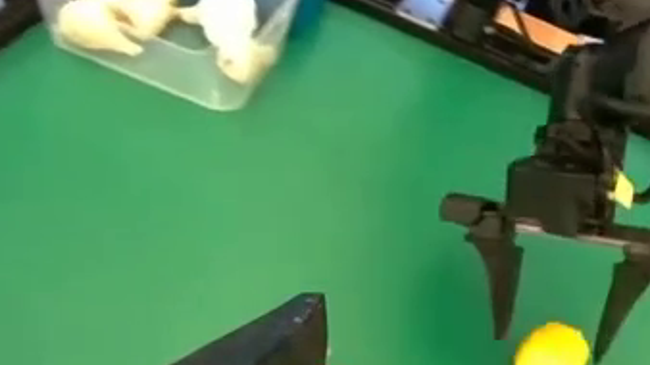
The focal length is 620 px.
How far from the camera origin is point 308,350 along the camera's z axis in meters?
0.103

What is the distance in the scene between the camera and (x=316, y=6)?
28.36 inches

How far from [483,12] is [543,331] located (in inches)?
16.51

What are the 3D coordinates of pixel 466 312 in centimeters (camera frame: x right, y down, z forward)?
(11.4, 10.5, 48.8)

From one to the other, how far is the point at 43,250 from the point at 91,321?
0.066 meters

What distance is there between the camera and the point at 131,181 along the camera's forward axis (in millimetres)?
511

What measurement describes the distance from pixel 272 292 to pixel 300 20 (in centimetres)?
34.9

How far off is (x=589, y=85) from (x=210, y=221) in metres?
0.297

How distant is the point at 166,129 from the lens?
559 millimetres

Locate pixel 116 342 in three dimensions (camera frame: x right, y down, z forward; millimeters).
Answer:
(-131, 104, 420)

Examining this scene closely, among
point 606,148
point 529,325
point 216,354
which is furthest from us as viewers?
point 529,325

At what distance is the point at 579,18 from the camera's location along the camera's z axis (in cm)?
40.9

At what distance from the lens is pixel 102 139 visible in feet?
1.756

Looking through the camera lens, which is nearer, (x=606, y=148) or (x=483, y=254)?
(x=606, y=148)

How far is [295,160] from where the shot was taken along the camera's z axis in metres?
0.566

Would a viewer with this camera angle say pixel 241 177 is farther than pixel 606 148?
Yes

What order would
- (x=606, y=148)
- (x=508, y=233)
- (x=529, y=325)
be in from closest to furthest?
(x=606, y=148), (x=508, y=233), (x=529, y=325)

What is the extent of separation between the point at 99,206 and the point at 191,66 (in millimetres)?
148

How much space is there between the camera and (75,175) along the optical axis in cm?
50.5

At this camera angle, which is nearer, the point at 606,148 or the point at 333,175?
the point at 606,148

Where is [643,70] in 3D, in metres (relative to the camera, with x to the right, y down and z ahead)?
(0.178, -0.064, 0.327)

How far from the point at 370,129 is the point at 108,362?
319 mm

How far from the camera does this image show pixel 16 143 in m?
0.515
